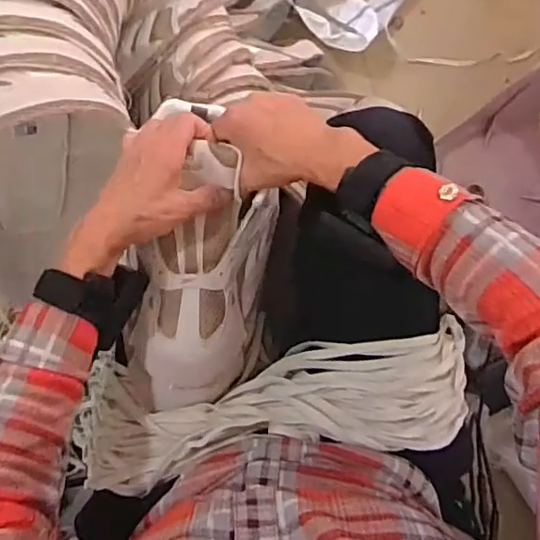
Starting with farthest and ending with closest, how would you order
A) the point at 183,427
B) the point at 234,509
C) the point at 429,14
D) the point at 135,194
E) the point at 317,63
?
the point at 429,14, the point at 317,63, the point at 183,427, the point at 135,194, the point at 234,509

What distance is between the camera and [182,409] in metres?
0.50

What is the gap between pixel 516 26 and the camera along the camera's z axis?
93.9cm

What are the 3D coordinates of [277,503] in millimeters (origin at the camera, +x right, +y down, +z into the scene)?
(5, 138, 338)

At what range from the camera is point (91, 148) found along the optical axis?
1.953 ft

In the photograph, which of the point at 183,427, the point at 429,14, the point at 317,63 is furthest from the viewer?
the point at 429,14

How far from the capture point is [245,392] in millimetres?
517

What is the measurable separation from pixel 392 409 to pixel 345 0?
2.157ft

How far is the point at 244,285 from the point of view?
519mm

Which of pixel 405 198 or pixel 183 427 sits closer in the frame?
pixel 405 198

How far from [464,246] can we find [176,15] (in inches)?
16.14

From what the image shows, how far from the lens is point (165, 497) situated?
463mm

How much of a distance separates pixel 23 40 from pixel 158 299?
0.793ft

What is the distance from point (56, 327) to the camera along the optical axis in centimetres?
40.2

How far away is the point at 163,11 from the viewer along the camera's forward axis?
0.61 metres

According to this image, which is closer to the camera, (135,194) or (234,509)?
(234,509)

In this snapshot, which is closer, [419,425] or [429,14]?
[419,425]

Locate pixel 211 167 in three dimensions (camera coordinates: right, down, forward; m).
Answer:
(-0.048, -0.084, 0.473)

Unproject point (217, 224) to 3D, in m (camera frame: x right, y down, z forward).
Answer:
(-0.044, -0.039, 0.485)

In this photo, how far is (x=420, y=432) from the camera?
48.2 cm

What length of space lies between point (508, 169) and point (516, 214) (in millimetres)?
80

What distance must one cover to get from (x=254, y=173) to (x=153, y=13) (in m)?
0.27

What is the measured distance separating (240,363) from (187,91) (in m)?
0.30
